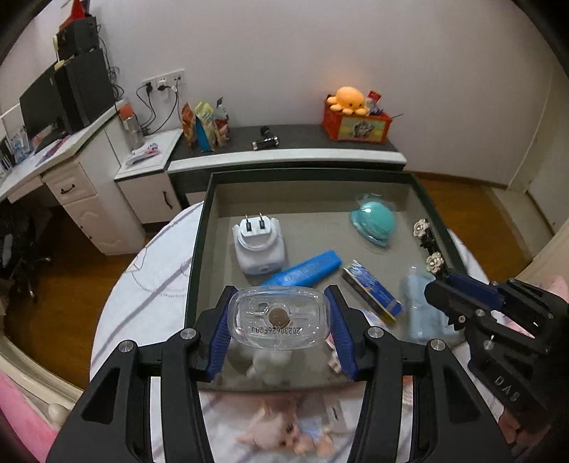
Where would the white striped cloth at <142, 285> land, top or bottom, once the image is given a quarter-turn counterclockwise? Answer: bottom
If you stood behind the camera looking the way it points, which hand would be on the side of the blue striped box at <372, 289>: right or left? Answer: right
If a curtain were drawn across the photo starting from the right edge, would the white striped cloth at <142, 285> be hidden before the centre is? Answer: no
